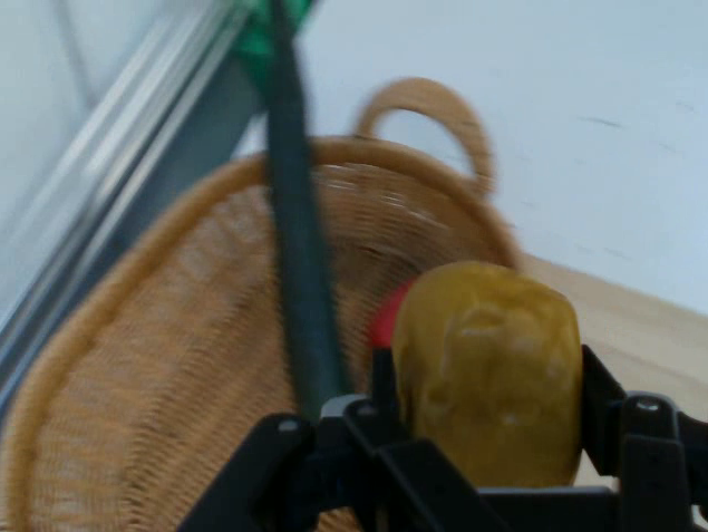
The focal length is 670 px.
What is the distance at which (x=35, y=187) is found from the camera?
25.35 inches

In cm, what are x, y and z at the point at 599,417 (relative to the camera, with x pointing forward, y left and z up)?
(14.9, -5.4, -3.3)

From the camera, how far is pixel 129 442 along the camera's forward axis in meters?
0.455

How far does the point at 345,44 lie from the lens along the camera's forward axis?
2.148 feet

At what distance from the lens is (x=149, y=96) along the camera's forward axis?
0.681 m

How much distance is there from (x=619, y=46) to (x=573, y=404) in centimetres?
51.5

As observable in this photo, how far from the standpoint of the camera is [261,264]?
0.495 meters

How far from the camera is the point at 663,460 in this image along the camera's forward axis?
11.0cm

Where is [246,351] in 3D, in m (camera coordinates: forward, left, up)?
(0.489, 0.078, -0.062)

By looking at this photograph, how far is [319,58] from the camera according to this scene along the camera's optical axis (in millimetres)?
650

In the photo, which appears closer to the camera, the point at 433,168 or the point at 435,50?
the point at 433,168

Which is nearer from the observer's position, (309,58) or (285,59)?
(285,59)

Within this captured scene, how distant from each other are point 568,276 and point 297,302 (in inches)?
8.06

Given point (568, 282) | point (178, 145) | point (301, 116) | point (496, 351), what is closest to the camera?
point (496, 351)

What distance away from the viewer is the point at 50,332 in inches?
24.42

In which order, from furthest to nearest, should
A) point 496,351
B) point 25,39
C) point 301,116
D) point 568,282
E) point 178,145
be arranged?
point 178,145 → point 25,39 → point 568,282 → point 301,116 → point 496,351

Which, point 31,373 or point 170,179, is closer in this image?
point 31,373

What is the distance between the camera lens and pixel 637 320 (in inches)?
18.05

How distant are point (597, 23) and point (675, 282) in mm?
263

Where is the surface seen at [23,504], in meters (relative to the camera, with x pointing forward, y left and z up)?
(0.404, 0.196, -0.142)

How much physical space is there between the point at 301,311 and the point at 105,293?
13.6cm

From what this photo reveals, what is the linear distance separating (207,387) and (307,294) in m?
0.128

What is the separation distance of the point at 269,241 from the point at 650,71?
349 mm
